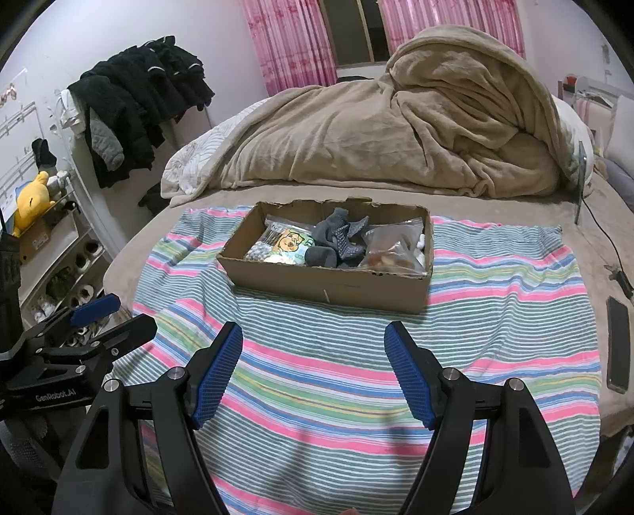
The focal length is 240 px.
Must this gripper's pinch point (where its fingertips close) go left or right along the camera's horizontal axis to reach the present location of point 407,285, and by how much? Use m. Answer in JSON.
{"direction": "right", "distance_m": 0.090}

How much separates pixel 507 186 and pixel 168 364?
675mm

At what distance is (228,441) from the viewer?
181 millimetres

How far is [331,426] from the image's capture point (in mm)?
196

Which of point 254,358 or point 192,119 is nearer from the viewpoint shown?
point 254,358

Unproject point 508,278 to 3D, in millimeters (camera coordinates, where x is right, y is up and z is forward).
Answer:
(244, -23, 233)

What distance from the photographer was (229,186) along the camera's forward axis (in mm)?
681

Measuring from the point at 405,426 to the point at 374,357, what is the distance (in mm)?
82

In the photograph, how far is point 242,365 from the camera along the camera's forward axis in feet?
0.84

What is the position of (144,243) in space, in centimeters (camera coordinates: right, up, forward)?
(-48.6, 4.8, 58.3)

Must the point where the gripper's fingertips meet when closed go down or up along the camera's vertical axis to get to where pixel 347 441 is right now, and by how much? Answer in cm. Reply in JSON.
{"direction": "down", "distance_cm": 12.9}

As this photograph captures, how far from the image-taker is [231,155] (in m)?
0.65

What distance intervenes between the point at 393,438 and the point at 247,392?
0.508 ft

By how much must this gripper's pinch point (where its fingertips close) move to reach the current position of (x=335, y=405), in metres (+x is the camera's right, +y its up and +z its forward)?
(0.021, -0.108, 0.082)

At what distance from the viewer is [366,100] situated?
582 millimetres

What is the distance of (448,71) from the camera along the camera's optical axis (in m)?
0.33

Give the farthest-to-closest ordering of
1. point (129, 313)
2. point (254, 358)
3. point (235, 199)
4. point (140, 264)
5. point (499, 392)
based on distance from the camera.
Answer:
point (235, 199) → point (140, 264) → point (129, 313) → point (254, 358) → point (499, 392)

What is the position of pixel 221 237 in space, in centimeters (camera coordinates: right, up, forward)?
(-18.8, 4.5, 47.3)

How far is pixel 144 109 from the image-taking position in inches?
39.60

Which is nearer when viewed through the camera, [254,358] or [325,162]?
[254,358]

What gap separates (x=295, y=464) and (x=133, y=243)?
29.27 inches

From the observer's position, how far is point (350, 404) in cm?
20.8

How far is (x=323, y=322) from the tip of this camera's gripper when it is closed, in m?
0.14

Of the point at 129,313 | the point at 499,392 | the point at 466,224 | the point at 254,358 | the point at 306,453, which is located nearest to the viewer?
the point at 499,392

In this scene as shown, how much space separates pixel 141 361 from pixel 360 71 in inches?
119.80

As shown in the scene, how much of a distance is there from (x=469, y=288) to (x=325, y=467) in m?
0.24

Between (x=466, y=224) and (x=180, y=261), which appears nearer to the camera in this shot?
(x=466, y=224)
